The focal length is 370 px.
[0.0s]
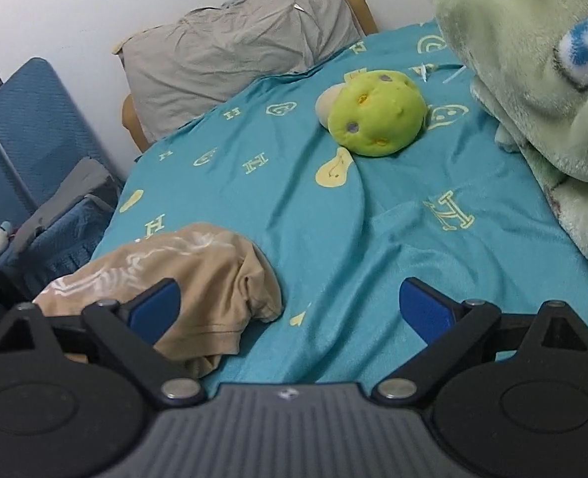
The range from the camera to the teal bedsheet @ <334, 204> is 41.1 cm.
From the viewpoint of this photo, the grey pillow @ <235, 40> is 88.7 cm away.
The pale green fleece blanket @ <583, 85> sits 15.5 cm from the camera.
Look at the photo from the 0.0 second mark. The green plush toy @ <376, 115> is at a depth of 43.6 cm.
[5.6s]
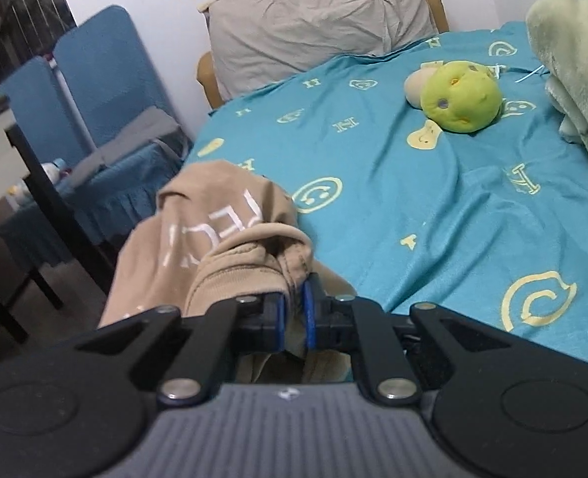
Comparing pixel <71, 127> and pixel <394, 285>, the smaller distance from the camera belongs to pixel <394, 285>.
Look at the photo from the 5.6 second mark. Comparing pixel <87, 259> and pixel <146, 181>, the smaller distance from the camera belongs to pixel <87, 259>.
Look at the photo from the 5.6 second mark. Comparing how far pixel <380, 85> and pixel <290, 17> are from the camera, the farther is pixel <290, 17>.
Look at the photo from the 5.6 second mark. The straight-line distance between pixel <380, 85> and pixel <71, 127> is 125.3 cm.
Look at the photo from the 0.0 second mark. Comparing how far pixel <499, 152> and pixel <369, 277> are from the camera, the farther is pixel <499, 152>.
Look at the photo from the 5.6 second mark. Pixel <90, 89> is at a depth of 121.1 cm.
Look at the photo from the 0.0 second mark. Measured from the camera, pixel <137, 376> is 6.1 cm away.
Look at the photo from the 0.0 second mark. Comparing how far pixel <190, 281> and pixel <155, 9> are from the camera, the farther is pixel <155, 9>.
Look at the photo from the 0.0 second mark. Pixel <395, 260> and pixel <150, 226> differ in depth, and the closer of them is pixel <395, 260>.
